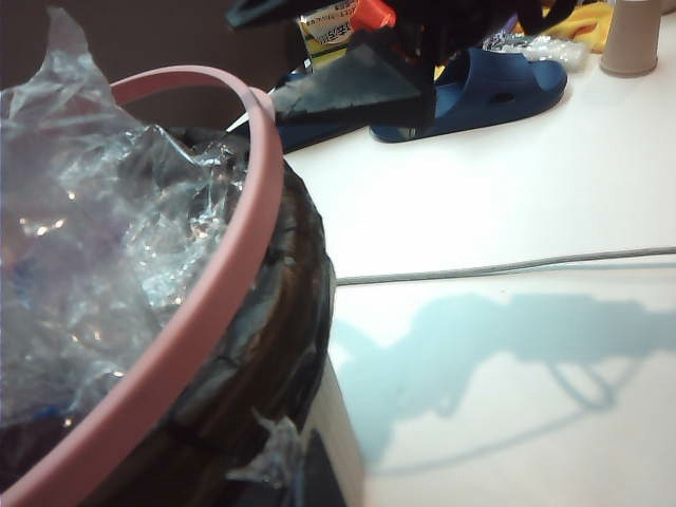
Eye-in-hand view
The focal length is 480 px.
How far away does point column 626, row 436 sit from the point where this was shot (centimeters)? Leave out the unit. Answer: 35.4
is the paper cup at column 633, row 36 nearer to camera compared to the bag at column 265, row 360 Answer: no
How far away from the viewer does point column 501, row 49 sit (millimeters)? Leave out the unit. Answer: 779
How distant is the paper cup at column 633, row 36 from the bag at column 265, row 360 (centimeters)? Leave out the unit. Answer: 72.7
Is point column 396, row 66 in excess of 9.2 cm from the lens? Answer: yes
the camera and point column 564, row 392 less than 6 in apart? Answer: no
